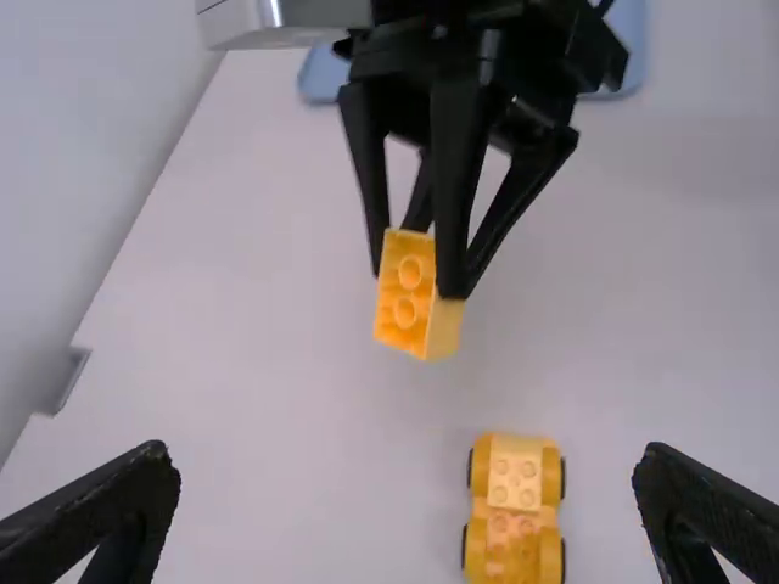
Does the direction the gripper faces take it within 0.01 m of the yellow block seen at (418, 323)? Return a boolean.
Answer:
false
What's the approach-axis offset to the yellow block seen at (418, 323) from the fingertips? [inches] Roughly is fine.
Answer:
around 4 in
